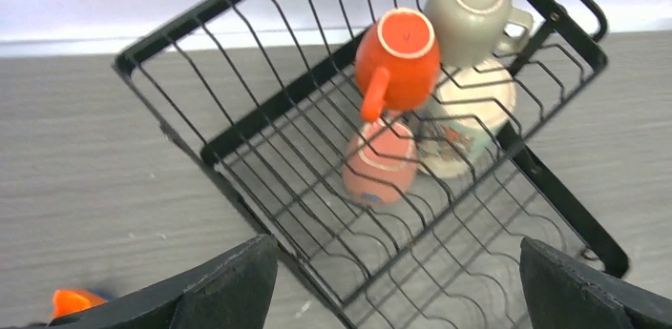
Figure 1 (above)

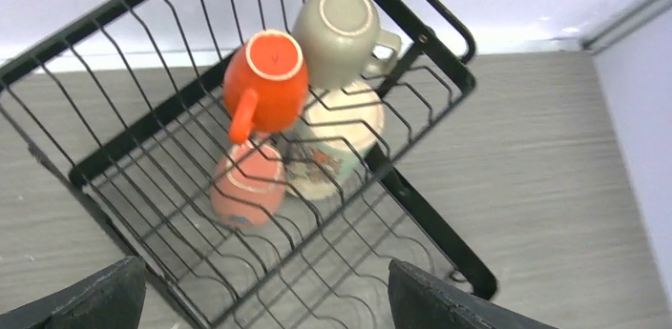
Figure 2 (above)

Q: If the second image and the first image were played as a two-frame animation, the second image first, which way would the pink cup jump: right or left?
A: Right.
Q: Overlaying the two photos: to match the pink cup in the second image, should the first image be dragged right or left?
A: Left.
